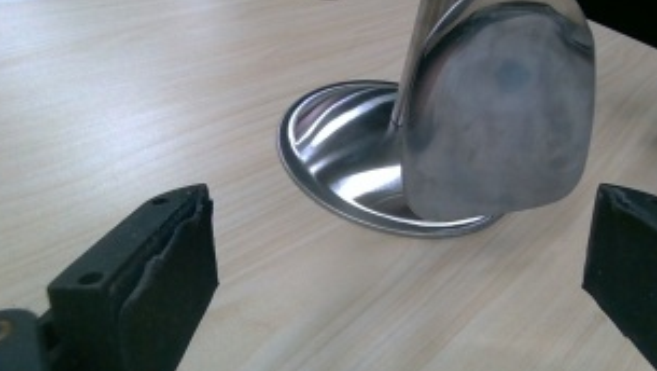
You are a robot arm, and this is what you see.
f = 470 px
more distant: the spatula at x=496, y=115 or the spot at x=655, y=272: spatula at x=496, y=115
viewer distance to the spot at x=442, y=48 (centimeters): 17.3
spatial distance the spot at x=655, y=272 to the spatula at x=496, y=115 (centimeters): 11.9
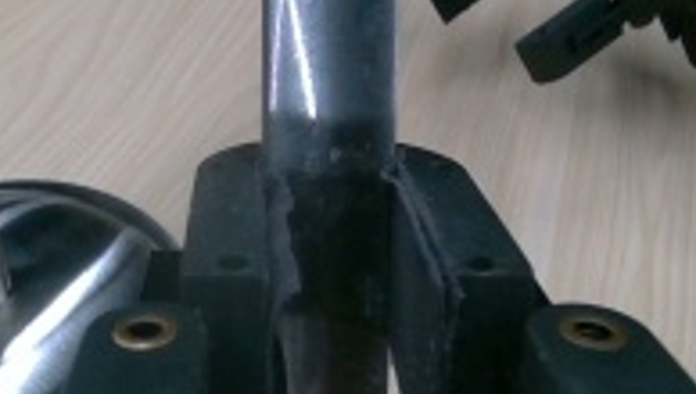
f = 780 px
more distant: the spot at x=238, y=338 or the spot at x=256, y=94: spot at x=256, y=94
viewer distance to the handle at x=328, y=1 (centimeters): 9.0
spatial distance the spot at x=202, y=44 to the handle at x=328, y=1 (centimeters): 33.7
